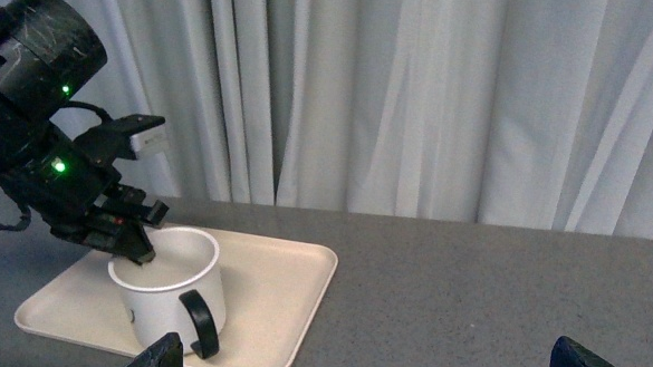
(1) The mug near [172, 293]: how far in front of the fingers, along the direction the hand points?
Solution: 222 mm
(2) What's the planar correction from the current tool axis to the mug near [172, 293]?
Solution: Left 139 mm, then down 146 mm
